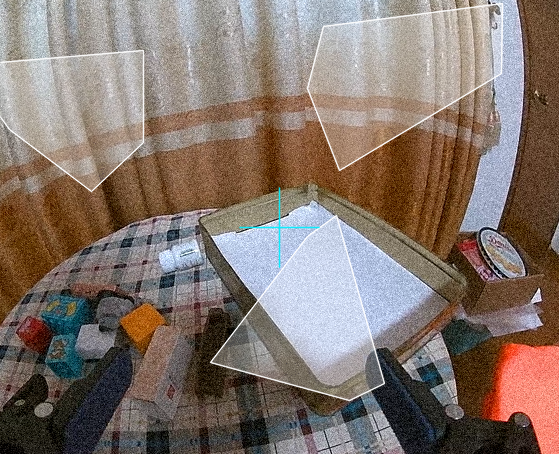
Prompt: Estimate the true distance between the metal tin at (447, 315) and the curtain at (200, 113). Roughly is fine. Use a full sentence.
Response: The segment joining the metal tin at (447, 315) and the curtain at (200, 113) has a length of 470 millimeters.

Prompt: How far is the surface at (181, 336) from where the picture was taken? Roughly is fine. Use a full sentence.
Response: From where the picture was taken, the surface at (181, 336) is about 226 millimeters away.

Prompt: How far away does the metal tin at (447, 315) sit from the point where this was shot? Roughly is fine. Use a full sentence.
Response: Looking through the camera, the metal tin at (447, 315) is about 215 millimeters away.

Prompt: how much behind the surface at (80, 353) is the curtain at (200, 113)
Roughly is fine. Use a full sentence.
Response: Taking the surface at (80, 353) as the reference, the curtain at (200, 113) is farther away by 238 millimeters.

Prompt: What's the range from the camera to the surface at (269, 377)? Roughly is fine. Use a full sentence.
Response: The surface at (269, 377) has a depth from the camera of 227 millimeters.

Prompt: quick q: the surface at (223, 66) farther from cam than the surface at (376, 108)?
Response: no

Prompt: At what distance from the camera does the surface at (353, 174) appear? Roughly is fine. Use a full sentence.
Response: The surface at (353, 174) lies at roughly 636 millimeters from the camera.

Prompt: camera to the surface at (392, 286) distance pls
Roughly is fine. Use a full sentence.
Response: In camera coordinates, the surface at (392, 286) has a depth of 298 millimeters.

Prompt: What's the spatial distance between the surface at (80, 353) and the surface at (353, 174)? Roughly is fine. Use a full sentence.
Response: A string stretched from the surface at (80, 353) to the surface at (353, 174) would measure 619 millimeters.

